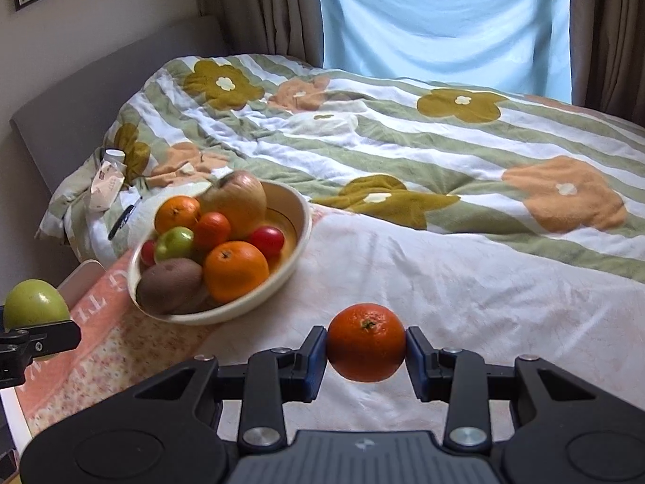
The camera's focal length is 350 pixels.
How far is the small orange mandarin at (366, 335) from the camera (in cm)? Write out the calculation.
Real span ≈ 3.1 cm
Edges: (366, 303), (366, 382)
Span in pixels = 382 - 303 = 79 px
Depth = focal length · real span / span in pixels = 350 · 3.1 / 79 = 13.7 cm
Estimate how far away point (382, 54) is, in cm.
142.0
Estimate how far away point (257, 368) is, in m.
0.087
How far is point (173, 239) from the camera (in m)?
0.295
